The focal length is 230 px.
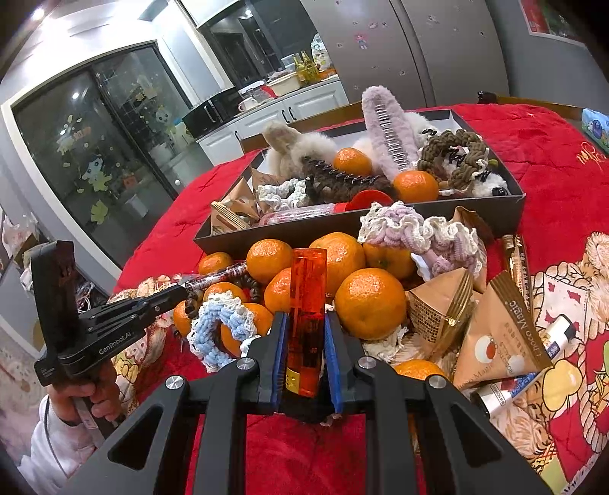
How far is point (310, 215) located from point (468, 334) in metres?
0.142

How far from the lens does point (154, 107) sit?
1394 millimetres

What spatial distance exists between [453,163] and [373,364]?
0.183m

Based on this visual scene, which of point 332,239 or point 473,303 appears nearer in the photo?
point 473,303

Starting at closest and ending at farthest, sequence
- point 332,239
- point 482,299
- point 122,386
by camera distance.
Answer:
point 482,299 → point 332,239 → point 122,386

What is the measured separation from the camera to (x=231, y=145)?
1.706 meters

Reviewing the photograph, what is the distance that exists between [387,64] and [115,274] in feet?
6.158

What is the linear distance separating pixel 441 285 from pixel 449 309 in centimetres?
1.3

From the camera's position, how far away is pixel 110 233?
1159 millimetres

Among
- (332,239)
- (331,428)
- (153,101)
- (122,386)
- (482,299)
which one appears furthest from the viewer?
(153,101)

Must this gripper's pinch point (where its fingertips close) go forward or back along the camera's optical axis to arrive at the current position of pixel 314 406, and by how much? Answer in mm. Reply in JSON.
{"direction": "back", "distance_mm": 27}

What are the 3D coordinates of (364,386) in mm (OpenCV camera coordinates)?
(21, 43, 70)

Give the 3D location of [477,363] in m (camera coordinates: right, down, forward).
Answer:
(0.076, 0.046, 0.074)

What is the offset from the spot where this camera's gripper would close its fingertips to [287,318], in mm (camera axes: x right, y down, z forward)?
(-9, -7, -17)

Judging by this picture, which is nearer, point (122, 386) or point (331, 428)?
point (331, 428)

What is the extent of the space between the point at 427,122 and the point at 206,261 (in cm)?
27.0

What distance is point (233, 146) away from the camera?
1712 mm

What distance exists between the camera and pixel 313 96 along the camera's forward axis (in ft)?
4.276

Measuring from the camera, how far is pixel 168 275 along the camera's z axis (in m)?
0.295

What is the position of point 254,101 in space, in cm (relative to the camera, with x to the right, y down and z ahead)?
(-38.3, -121.7, 149.9)

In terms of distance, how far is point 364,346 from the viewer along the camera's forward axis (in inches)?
4.74

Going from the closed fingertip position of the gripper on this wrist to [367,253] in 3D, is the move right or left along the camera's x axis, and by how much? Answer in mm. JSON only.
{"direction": "right", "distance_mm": 38}

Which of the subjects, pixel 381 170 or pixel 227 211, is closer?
pixel 381 170

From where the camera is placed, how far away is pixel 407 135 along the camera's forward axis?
0.194 metres

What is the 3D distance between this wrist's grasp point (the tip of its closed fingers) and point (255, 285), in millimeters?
83

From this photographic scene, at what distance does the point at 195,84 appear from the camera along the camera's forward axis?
160.1 cm

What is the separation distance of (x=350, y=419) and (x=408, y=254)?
0.337 ft
